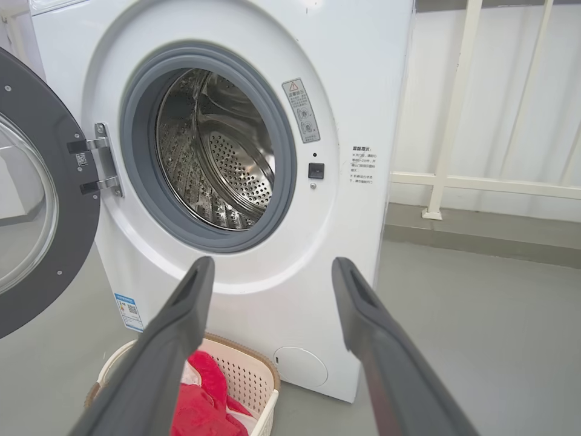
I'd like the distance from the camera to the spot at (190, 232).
about 57.5 centimetres
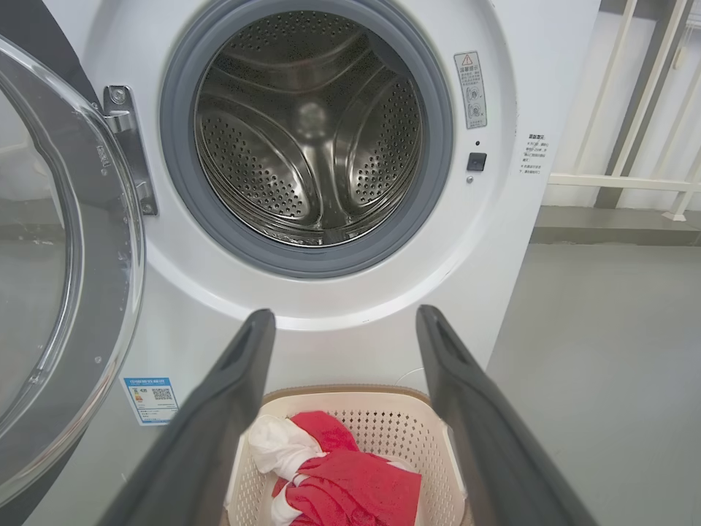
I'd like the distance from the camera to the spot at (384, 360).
about 57.7 centimetres
